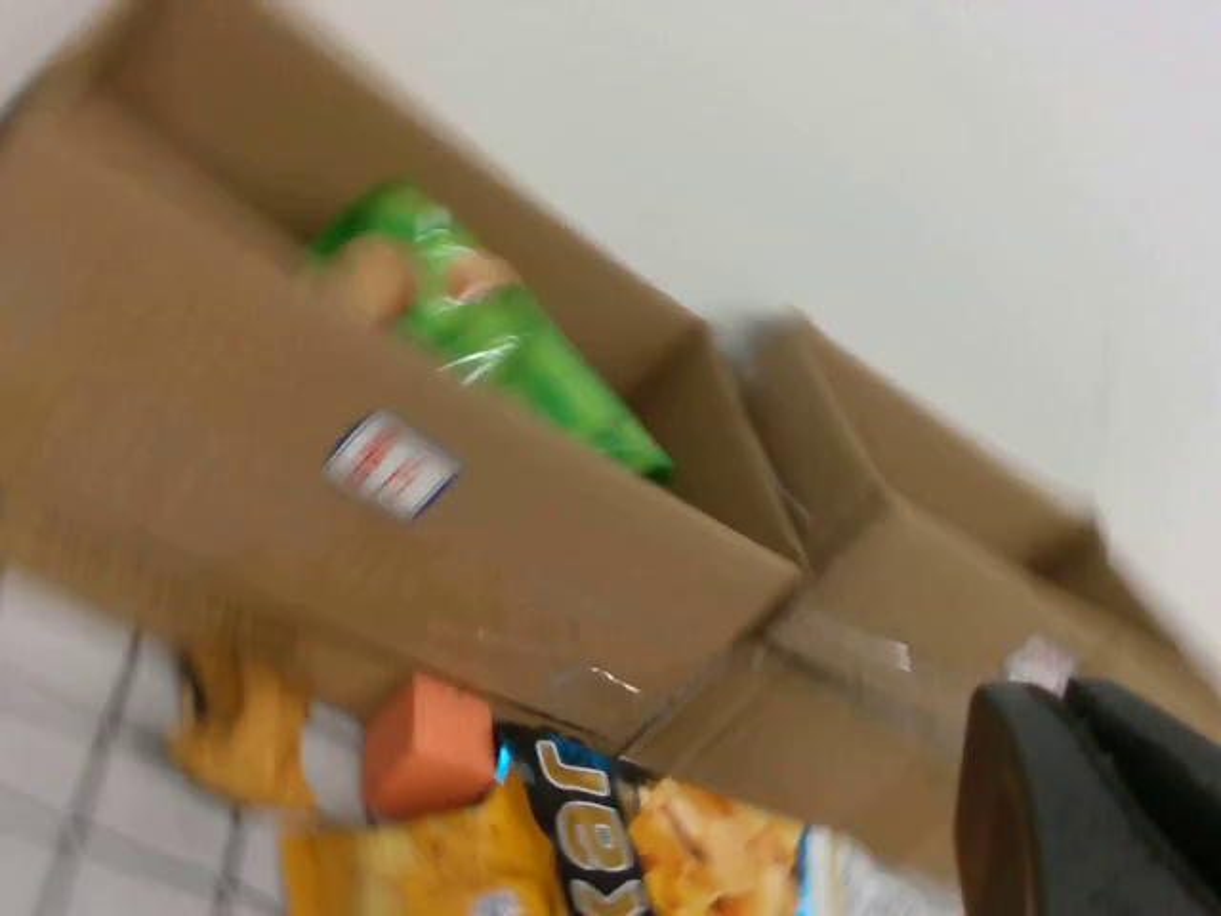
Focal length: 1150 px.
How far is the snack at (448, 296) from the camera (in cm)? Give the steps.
True size: about 15.4 cm
Endpoints: (335, 223), (633, 416)
Size in pixels = sqrt((633 - 335)^2 + (416 - 223)^2) = 355 px
Distance from the camera = focal length * true size / size in pixels = 1150 * 15.4 / 355 = 49.9 cm
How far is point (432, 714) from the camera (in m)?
0.425
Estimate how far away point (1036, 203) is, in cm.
59.8
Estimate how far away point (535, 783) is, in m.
0.423
